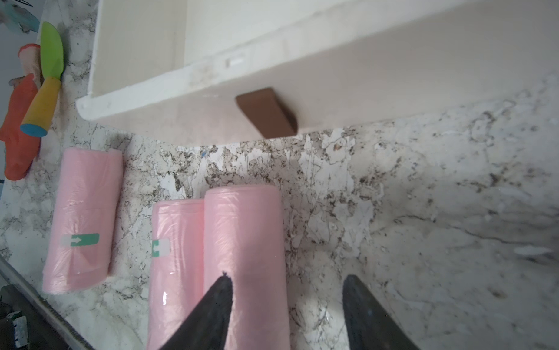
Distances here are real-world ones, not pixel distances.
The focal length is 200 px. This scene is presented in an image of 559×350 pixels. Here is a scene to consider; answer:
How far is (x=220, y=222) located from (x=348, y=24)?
102 millimetres

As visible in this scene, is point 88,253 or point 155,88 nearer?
point 155,88

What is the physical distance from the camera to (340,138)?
138 mm

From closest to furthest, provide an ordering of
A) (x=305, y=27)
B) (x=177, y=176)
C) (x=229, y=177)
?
(x=305, y=27)
(x=229, y=177)
(x=177, y=176)

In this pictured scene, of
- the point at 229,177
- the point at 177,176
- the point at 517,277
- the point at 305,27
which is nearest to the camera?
the point at 305,27

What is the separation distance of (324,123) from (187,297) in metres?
0.134

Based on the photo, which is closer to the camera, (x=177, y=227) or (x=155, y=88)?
(x=155, y=88)

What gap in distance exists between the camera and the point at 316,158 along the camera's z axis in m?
0.144

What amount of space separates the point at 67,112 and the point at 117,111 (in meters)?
0.316

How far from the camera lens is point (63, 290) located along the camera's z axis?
19.2 cm

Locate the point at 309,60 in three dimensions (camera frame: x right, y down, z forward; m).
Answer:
(0.010, -0.036, 0.068)

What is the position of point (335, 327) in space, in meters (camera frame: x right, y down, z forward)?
(0.035, 0.089, 0.128)

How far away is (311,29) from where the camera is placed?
0.065 meters

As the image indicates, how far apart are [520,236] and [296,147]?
126mm

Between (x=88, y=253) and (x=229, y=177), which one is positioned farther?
(x=88, y=253)

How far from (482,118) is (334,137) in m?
0.078

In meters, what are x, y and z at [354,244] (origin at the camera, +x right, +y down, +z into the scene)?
(0.047, 0.041, 0.128)

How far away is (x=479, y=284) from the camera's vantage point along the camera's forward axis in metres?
0.102

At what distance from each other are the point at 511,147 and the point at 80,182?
0.329 m

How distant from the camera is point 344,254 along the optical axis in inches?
5.12

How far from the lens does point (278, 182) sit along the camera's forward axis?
155mm

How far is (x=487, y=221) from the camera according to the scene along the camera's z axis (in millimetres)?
103

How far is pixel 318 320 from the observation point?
132mm
